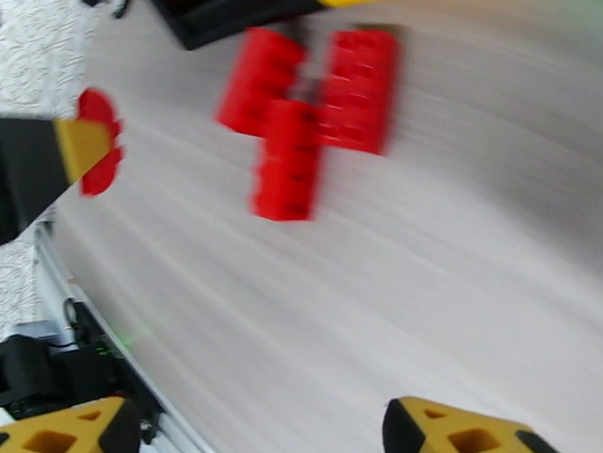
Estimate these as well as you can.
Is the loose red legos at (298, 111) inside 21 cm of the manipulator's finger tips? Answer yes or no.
yes
